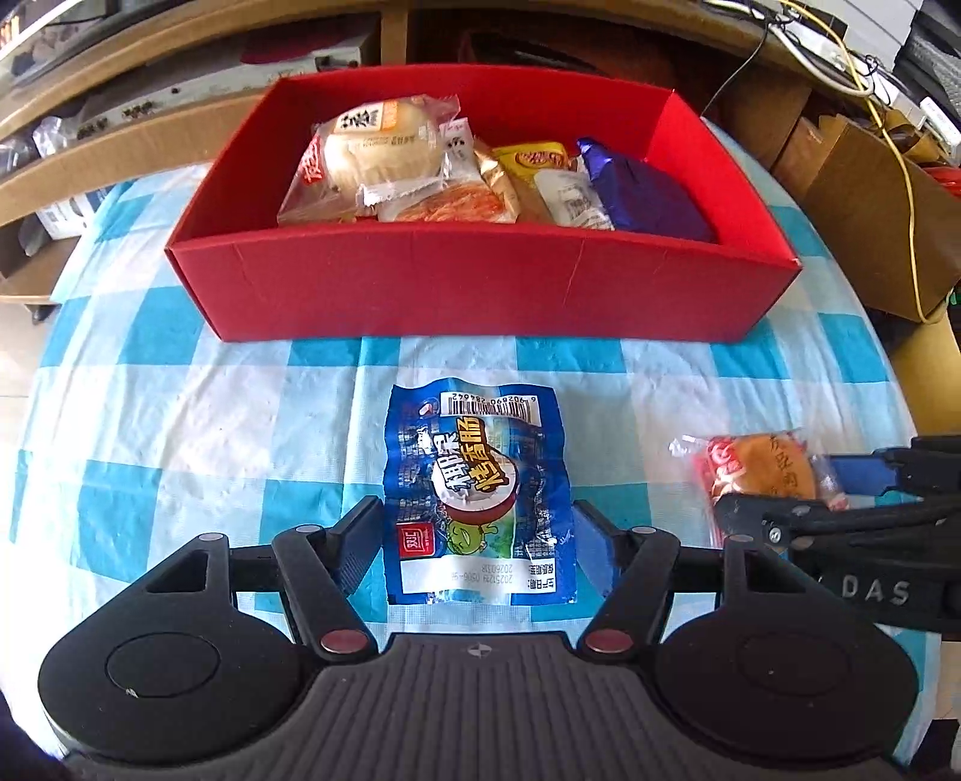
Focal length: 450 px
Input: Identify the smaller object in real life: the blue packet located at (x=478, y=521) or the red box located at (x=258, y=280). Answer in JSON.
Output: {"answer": "blue packet"}
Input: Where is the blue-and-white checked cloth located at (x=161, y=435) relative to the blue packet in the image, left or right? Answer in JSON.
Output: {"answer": "left"}
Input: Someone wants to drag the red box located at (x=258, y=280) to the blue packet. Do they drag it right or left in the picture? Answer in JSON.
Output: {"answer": "right"}
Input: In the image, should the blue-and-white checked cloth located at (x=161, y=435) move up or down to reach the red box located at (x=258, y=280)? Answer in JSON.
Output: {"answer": "up"}
